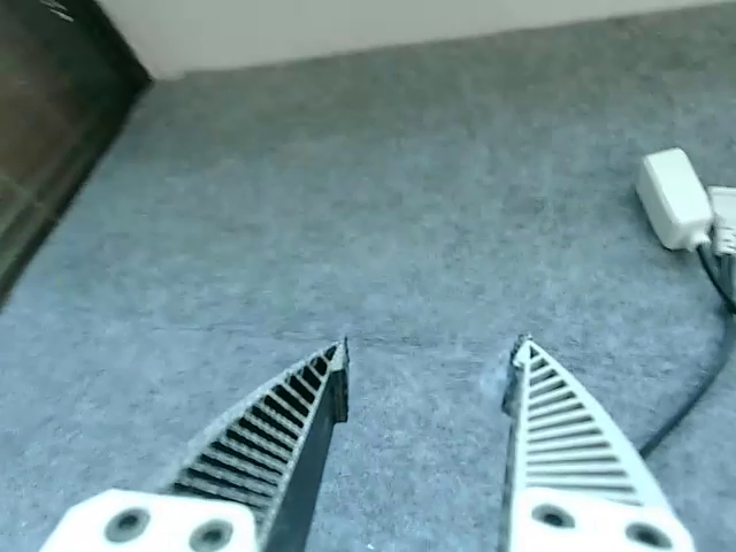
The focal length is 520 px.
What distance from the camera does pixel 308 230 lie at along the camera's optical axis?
0.347m

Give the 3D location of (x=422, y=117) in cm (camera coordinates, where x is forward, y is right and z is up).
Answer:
(36.6, 3.9, 11.2)

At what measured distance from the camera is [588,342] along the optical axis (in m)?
0.256

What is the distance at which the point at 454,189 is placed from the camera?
0.327m

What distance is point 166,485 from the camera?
82 millimetres

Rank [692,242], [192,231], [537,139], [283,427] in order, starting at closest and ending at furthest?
1. [283,427]
2. [692,242]
3. [537,139]
4. [192,231]

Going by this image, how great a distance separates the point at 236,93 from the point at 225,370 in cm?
25.3

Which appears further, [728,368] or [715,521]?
[728,368]

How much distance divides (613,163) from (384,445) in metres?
0.204

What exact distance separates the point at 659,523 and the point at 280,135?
377 mm

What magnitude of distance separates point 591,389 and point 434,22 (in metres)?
0.308

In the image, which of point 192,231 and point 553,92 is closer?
point 553,92

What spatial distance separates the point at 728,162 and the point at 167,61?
498mm

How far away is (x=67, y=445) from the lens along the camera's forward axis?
322mm

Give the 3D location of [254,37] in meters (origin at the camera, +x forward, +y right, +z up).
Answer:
(0.481, -0.104, 0.220)

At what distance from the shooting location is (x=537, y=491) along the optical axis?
7.7cm

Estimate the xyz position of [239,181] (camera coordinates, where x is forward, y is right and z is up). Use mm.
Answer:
(392, -96, 72)

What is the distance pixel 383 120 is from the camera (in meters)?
0.377

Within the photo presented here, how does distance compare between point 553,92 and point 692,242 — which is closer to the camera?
point 692,242

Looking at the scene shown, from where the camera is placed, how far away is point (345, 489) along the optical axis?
0.848ft

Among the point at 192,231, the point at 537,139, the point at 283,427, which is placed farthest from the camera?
the point at 192,231

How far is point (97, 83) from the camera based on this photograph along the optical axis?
1.775 feet

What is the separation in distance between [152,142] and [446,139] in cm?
26.0
